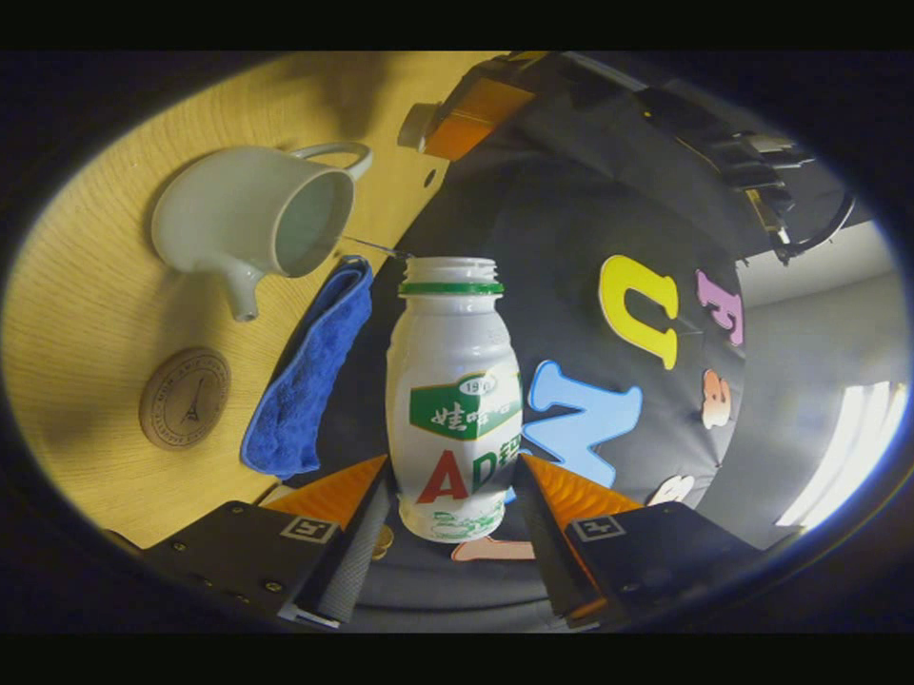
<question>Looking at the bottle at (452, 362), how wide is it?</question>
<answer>Approx. 5.4 cm.</answer>
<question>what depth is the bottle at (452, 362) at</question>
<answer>Approx. 10.0 cm.</answer>
